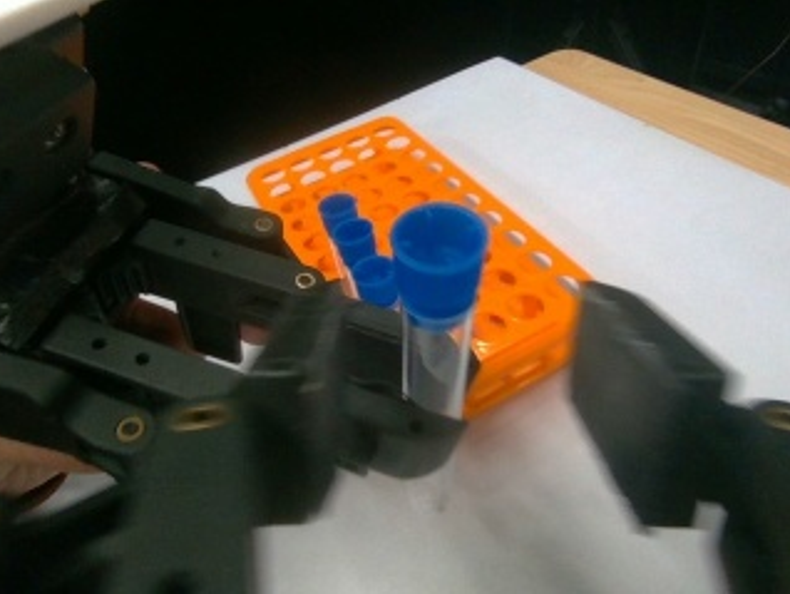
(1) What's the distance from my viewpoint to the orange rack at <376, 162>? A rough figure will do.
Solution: 37 cm.
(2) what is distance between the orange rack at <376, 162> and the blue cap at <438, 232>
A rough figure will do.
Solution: 30 cm.
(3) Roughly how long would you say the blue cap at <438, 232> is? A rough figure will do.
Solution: 2 cm.
